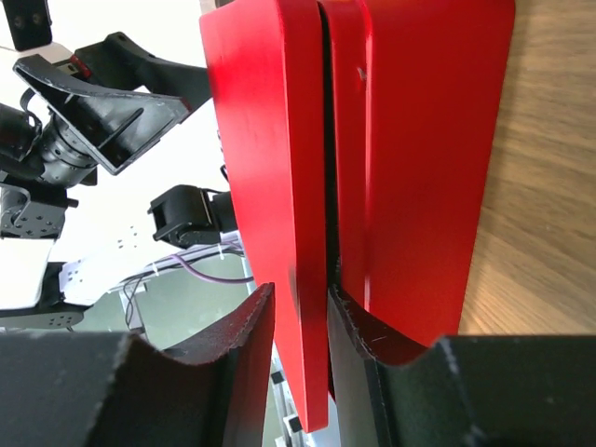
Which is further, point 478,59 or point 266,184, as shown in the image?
point 266,184

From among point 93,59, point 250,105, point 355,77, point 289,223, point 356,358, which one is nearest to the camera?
point 356,358

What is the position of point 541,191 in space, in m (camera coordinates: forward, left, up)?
(0.130, -0.086, 0.013)

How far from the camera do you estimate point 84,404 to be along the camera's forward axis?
32 mm

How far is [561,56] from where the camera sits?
0.108 metres

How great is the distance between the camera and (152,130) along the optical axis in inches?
11.82

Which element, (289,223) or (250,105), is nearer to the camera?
(289,223)

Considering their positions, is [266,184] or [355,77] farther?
[266,184]

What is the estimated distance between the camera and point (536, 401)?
0.102ft

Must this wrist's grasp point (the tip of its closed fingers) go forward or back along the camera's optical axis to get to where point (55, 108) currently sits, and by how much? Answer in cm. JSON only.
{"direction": "forward", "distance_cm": 13.1}

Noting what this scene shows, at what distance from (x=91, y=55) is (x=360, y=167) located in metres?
0.322

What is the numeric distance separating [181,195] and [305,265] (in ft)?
1.471

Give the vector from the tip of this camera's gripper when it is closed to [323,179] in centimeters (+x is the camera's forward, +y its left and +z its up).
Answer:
(-2.8, -0.8, 3.3)

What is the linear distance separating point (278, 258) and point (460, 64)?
0.344 ft

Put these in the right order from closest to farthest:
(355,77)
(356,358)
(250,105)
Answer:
1. (356,358)
2. (355,77)
3. (250,105)

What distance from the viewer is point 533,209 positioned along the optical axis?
0.445 feet

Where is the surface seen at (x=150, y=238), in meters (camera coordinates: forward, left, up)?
(0.568, 0.237, -0.019)

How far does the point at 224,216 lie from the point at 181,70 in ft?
0.774

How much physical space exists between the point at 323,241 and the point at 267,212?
5.3 centimetres

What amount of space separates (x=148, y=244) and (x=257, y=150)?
46.7 centimetres

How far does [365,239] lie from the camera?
0.455 feet

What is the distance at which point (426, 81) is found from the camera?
0.117 m

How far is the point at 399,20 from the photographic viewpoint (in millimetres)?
103

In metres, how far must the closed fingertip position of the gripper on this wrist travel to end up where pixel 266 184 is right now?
0.042

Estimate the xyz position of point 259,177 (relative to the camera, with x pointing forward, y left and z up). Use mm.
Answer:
(179, 21, 24)

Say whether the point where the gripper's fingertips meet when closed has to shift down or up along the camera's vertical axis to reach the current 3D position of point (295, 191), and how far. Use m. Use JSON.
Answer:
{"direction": "up", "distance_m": 0.029}

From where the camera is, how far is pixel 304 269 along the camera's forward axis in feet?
0.448
